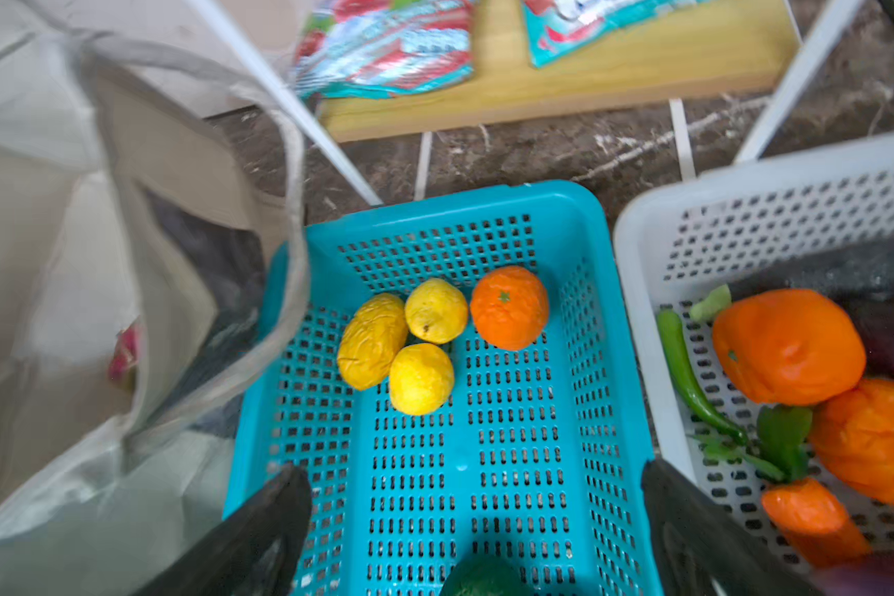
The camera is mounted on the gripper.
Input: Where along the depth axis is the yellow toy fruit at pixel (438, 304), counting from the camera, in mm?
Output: 297 mm
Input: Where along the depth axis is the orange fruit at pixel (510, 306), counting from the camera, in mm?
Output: 278 mm
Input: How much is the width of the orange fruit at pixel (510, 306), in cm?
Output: 6 cm
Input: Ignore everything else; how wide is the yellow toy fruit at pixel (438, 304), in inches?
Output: 2 in
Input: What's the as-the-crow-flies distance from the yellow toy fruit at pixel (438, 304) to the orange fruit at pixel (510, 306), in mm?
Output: 63 mm
